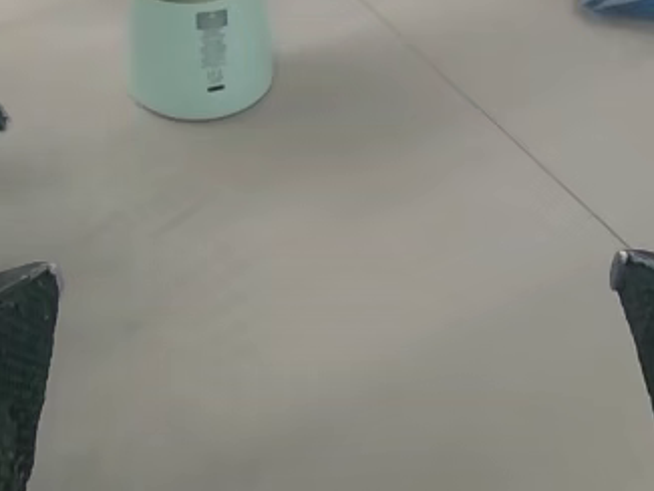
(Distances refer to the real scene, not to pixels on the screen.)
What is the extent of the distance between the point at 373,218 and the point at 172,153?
10.3cm

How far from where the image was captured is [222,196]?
1.192 feet

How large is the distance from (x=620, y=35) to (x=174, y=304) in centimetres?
30.8

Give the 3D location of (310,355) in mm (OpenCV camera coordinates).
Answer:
(-7, 42, 310)

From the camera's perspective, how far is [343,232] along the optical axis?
35.3 cm

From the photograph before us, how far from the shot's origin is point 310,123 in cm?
39.9

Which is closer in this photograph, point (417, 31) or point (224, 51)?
point (224, 51)

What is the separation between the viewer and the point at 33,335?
0.089 m

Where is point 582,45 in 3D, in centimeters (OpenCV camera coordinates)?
(14.5, -11.4, 45.4)

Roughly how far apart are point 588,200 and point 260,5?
0.181m

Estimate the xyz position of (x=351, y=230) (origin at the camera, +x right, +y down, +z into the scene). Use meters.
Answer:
(0.010, -0.007, 0.354)

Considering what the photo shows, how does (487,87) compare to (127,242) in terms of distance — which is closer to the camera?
(127,242)

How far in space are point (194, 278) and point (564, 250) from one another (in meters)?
0.160

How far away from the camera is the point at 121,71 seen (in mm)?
420

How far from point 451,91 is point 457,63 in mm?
26

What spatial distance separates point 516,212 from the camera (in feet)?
1.197

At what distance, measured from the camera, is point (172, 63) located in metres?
0.373

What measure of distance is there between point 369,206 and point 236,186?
0.062 m

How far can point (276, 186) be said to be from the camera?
1.211 ft

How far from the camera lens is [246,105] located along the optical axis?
40.0 cm
